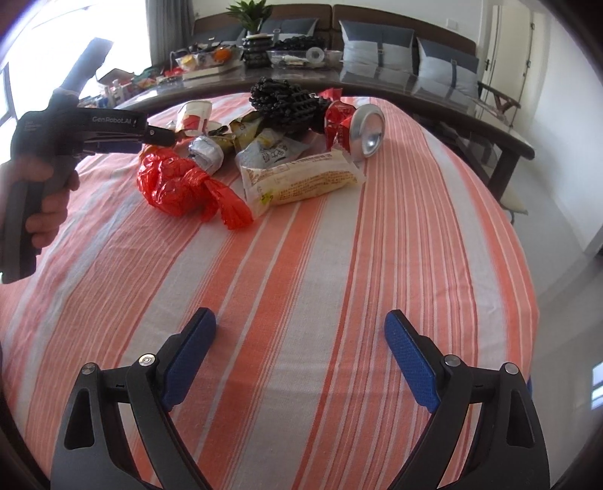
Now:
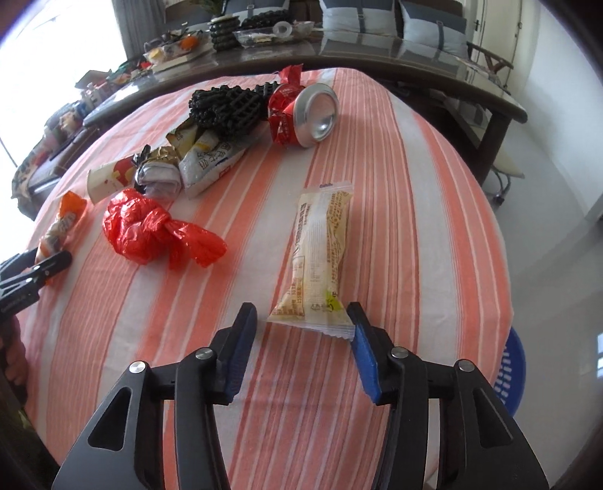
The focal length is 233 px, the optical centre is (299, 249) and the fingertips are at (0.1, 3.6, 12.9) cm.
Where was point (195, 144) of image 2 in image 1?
[257, 138]
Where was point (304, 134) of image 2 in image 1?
[357, 148]
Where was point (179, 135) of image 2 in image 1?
[242, 126]
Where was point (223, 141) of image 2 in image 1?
[281, 140]
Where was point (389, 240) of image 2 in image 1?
[442, 243]
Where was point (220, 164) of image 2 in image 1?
[279, 161]
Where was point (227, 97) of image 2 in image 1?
[289, 89]
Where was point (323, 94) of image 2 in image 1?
[375, 114]
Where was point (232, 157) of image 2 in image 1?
[289, 157]
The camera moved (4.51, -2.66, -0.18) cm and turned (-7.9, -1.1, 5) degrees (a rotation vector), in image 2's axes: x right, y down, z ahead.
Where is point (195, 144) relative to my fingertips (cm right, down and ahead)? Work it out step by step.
Match in image 1: (257, 138)
Lens distortion: too large to triangulate
Depth by eye ~ 16.3 cm
Right of the camera ~ -8.5 cm
Down from the camera ~ -8.5 cm
From the fingertips = (right, down, depth) - fingertips = (-8.5, -8.5, 16.3) - (0.1, 3.6, 12.9) = (-8.6, -12.1, 3.4) cm
If I closed now, would that point be between the fingertips? no
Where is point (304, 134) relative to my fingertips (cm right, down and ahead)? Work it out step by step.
Match in image 1: (357, 148)
Lens distortion: too large to triangulate
Depth by eye ~ 18.0 cm
Right of the camera ~ 0.4 cm
Down from the camera ~ -9.7 cm
From the fingertips = (right, down, depth) - fingertips = (0.4, -9.7, 18.0) - (0.1, 3.6, 12.9) = (0.3, -13.3, 5.1) cm
If I closed now, would that point be between the fingertips? no
